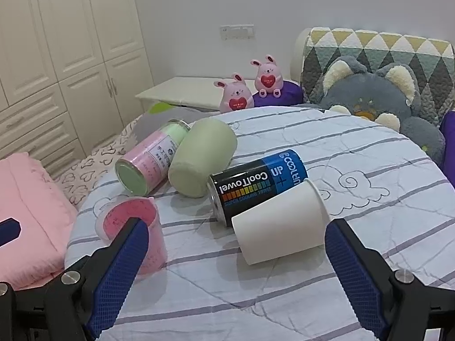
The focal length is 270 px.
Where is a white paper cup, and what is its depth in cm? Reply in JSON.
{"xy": [288, 224], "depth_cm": 24.1}
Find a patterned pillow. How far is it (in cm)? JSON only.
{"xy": [431, 58], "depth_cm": 80.9}
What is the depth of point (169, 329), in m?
0.206
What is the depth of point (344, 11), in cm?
107.0
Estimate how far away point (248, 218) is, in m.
0.257
